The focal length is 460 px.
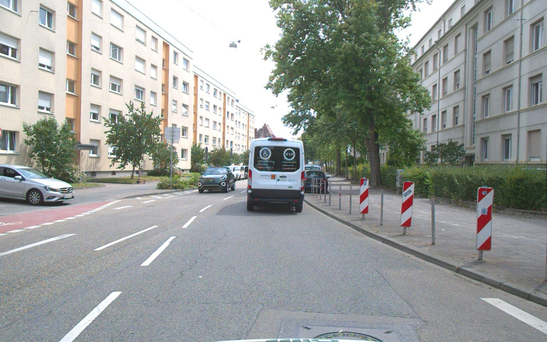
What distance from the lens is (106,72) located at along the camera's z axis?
3943 cm

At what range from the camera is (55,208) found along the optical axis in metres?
17.5

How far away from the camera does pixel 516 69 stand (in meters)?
28.9

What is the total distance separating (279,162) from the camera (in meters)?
15.3

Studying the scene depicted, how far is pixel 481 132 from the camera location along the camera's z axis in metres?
34.6

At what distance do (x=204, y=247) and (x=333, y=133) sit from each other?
117 feet

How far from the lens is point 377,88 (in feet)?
97.4

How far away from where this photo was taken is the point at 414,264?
7.61 m

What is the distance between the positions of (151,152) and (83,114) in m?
6.59

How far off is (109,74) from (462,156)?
31.0 meters

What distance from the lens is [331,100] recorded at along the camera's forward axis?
1218 inches

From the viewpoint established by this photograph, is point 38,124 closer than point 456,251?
No

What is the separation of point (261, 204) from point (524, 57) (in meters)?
20.8

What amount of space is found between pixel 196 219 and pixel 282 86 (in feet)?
77.7

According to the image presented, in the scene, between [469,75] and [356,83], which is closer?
[356,83]

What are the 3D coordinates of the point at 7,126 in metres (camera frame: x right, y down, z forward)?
(-16.36, -2.40, 27.79)

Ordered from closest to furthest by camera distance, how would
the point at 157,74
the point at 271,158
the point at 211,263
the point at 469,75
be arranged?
1. the point at 211,263
2. the point at 271,158
3. the point at 469,75
4. the point at 157,74

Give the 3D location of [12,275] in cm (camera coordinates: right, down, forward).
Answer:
(-374, 144, 649)

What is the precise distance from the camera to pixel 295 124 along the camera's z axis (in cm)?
7572

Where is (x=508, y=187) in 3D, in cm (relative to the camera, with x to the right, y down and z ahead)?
(777, 62, 1548)

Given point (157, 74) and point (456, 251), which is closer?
point (456, 251)

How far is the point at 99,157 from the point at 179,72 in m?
21.5

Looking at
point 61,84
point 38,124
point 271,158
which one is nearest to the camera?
point 271,158
